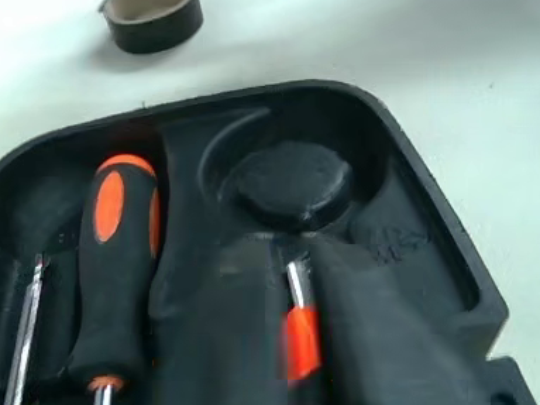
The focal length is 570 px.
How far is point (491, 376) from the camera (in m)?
0.116
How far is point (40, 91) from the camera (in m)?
0.275
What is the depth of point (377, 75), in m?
0.233
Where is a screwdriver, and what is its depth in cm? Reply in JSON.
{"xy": [121, 213], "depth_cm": 17.1}
